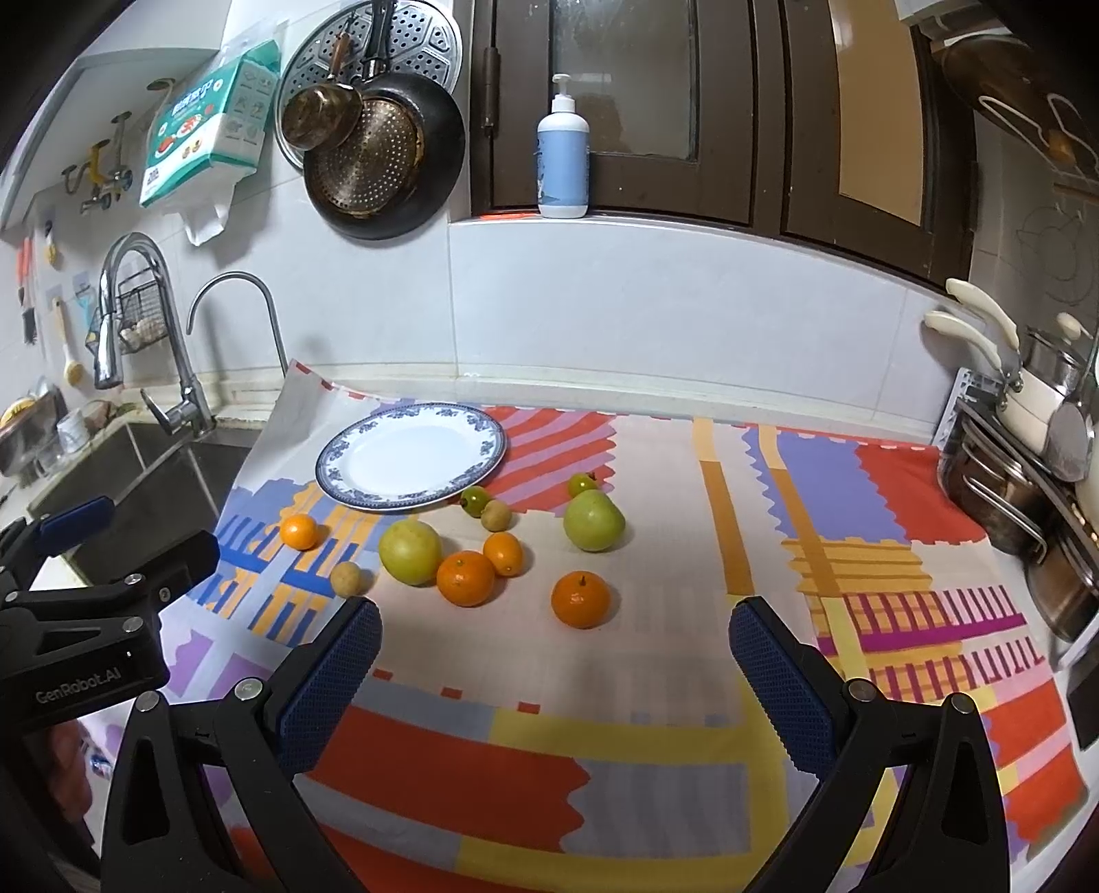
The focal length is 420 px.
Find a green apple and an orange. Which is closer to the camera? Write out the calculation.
Green apple: pixel (593, 519), depth ≈ 32.5 cm
Orange: pixel (582, 596), depth ≈ 27.0 cm
Compare the depths: 27.0 < 32.5
Answer: orange
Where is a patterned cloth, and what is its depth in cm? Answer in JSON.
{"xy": [505, 749], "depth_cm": 20.7}
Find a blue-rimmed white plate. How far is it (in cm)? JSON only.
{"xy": [417, 454], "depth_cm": 46.1}
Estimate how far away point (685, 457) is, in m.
0.468
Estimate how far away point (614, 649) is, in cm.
26.9
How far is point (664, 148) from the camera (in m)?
0.406
